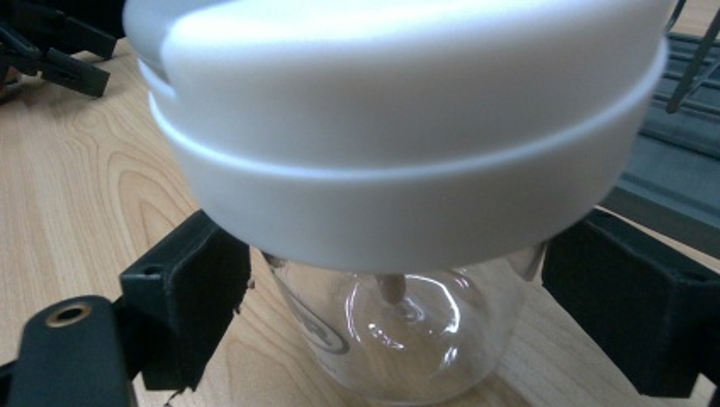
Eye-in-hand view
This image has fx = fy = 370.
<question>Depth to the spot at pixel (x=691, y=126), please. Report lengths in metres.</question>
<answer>0.156 m</answer>
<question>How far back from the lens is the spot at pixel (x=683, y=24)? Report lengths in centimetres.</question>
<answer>27.7 cm</answer>
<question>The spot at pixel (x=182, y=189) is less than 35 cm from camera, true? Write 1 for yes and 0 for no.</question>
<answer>1</answer>
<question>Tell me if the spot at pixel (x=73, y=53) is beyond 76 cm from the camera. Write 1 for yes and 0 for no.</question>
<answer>0</answer>
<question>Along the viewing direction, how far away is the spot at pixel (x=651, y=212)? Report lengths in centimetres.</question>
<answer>14.9 cm</answer>
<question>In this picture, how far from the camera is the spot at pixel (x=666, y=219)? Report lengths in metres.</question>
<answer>0.146 m</answer>
